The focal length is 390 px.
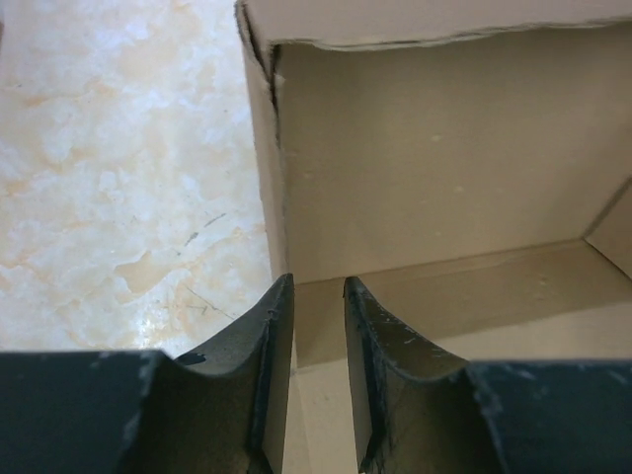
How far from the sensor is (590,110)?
0.197 meters

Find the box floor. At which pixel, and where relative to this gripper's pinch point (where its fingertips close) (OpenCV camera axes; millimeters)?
(434,168), offset (61, -57, 59)

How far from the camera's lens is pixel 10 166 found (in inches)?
11.88

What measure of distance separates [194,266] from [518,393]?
287 millimetres

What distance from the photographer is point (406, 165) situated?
0.660 feet

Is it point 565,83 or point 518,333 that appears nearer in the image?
point 565,83

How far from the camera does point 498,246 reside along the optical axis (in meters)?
0.290

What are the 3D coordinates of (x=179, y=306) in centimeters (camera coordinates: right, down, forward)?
(-10.7, 5.2, 29.1)

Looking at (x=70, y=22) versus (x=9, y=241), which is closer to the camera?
(x=9, y=241)

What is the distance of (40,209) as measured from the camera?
0.298 meters

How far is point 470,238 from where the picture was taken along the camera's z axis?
0.897 feet

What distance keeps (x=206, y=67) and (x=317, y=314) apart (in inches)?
8.65

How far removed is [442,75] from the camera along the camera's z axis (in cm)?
16.1

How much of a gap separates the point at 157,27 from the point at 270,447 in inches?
13.71

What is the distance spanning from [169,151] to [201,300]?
0.121 m

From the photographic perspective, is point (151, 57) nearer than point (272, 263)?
No

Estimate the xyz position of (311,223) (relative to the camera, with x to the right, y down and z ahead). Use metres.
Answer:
(-0.006, -0.008, 0.223)

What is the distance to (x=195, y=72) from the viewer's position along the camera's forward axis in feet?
1.037
